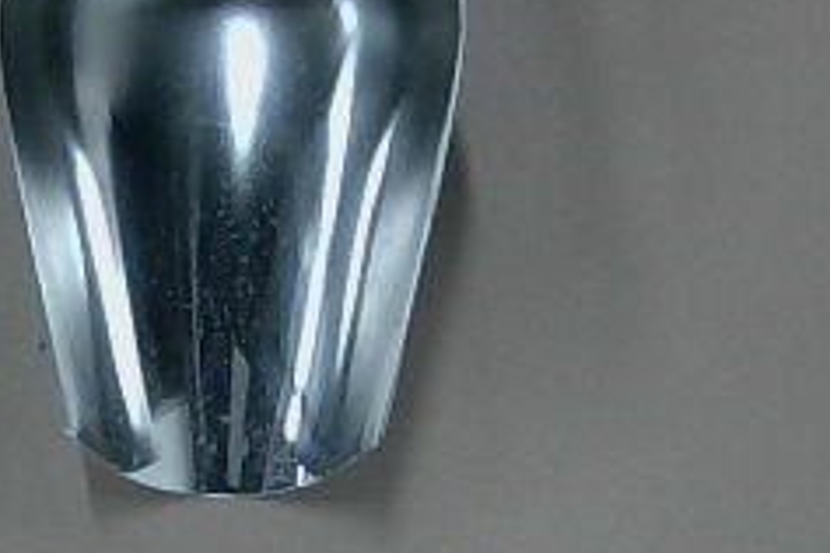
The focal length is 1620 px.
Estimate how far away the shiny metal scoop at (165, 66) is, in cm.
33.3
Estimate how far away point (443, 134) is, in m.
0.339
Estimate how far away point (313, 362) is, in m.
0.345
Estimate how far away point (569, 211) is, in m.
0.370
